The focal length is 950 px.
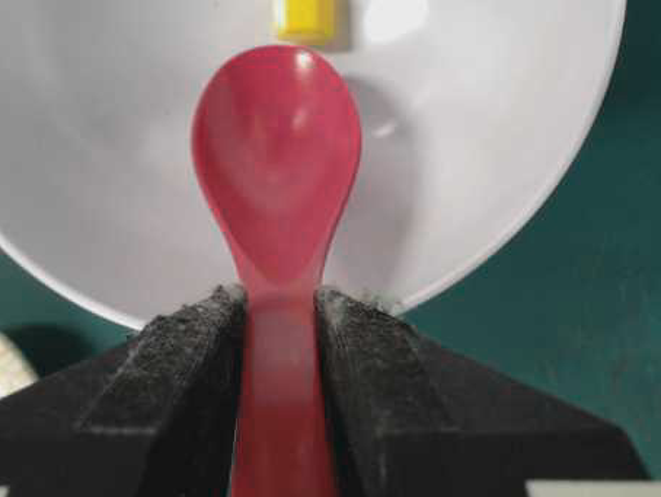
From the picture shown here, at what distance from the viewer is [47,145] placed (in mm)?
229

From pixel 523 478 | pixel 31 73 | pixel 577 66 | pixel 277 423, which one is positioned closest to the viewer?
pixel 523 478

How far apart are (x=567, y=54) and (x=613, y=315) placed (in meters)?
0.083

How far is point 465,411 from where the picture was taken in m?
0.093

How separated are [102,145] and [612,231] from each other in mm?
137

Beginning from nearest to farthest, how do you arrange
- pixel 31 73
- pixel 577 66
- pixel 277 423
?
pixel 277 423 < pixel 577 66 < pixel 31 73

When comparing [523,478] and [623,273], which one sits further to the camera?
[623,273]

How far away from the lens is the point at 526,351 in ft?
0.848

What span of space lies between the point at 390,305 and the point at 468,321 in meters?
0.070

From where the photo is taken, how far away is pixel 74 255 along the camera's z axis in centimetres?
20.9

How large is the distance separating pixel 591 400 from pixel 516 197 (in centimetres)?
8.4

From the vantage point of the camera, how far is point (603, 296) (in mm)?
258

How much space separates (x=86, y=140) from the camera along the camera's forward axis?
0.238 meters

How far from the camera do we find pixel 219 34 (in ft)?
0.839

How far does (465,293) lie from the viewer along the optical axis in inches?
10.26

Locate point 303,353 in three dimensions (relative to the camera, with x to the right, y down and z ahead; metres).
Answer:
(-0.004, 0.017, 0.156)

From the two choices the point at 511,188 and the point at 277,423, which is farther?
the point at 511,188

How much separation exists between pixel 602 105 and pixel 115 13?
0.133 metres

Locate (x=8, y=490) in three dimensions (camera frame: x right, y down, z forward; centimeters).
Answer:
(-2.7, 2.0, 7.8)

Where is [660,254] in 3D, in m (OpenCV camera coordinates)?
(0.088, 0.002, 0.257)

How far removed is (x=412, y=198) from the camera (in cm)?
23.0

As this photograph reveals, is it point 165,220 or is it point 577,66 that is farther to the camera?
point 165,220
